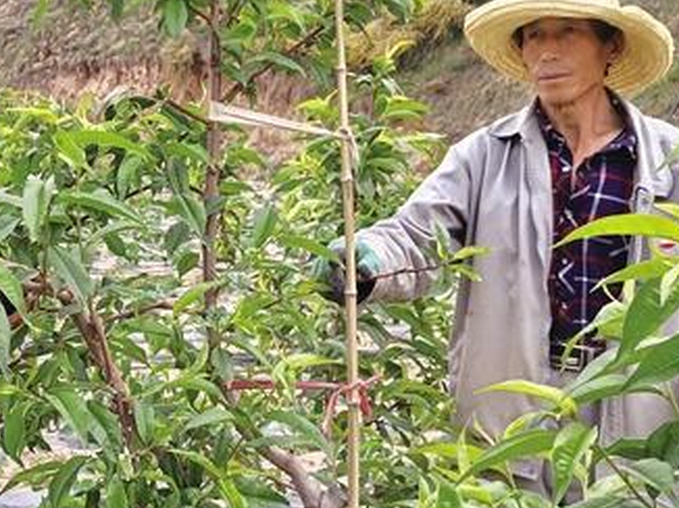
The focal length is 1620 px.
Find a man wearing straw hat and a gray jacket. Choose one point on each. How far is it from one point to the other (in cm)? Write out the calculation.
Man wearing straw hat: pixel (540, 198), depth ≈ 279.7 cm
Gray jacket: pixel (515, 261), depth ≈ 280.3 cm
Offset in the image plane ≈ 11.6 cm
Depth offset = 280.3 - 279.7 = 0.6 cm
Straight-line distance = sqrt(offset in the image plane^2 + depth offset^2) = sqrt(11.6^2 + 0.6^2) = 11.6 cm
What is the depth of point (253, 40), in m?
2.43
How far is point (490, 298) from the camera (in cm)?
280.3
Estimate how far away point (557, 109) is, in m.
2.85
